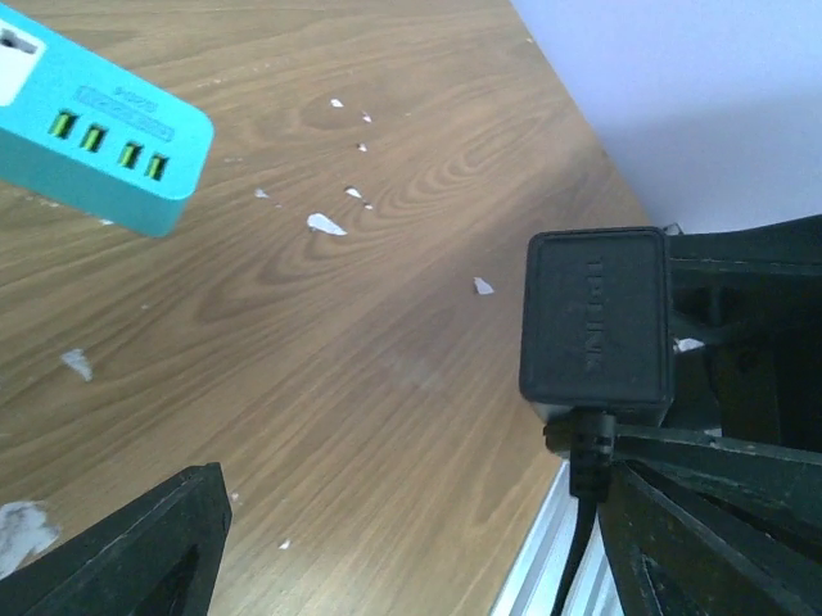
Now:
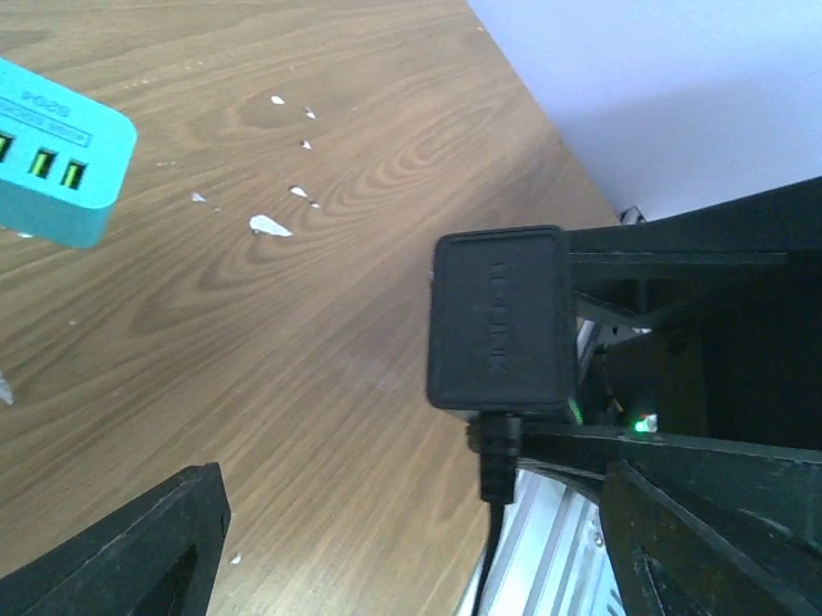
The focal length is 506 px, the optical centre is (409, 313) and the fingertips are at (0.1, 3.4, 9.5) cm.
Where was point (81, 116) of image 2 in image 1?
[165, 111]
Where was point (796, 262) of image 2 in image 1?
out of view
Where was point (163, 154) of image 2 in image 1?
[231, 151]
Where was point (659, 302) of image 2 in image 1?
[734, 315]
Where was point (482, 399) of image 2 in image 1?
[577, 394]
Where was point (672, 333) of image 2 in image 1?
[741, 348]
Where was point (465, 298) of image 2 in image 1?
[561, 295]
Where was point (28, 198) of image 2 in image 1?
[115, 187]
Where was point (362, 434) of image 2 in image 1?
[406, 432]
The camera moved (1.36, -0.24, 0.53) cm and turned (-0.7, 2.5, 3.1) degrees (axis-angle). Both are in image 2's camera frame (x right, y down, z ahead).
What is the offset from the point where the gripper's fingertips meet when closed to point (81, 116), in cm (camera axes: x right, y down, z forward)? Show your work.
In image 1: (165, 111)
Lens distortion: small
With the camera's turn undone = (165, 111) rotated by (0.7, -2.5, -3.1) degrees = (125, 114)
Disparity in x = 125 - 81 = 44 px
Pixels from centre = 125 - 409 = -284 px
Depth = (focal length * move right - pixels from centre * move ahead) / disparity = (506 * 1.36 - (-284) * 0.53) / 44 = (688.16 - (-150.52)) / 44 = 838.68 / 44 = 19.1 cm
Right of the camera: about -12.6 cm
Down from the camera: about -7.6 cm
From the fingertips = (right, down, depth) - fingertips = (-12.6, -7.6, 19.1) - (0.1, 3.4, 9.5) = (-12.7, -11.0, 9.6) cm
Between the fingers? no
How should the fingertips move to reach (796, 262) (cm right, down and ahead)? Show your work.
In image 1: out of view, so can't triangulate
Estimated depth: about 10.5 cm
Right of the camera: about 8.2 cm
Down from the camera: about -1.1 cm
From the fingertips = (right, down, depth) - fingertips = (8.2, -1.1, 10.5) - (0.1, 3.4, 9.5) = (8.1, -4.5, 1.0) cm
Between the fingers? no
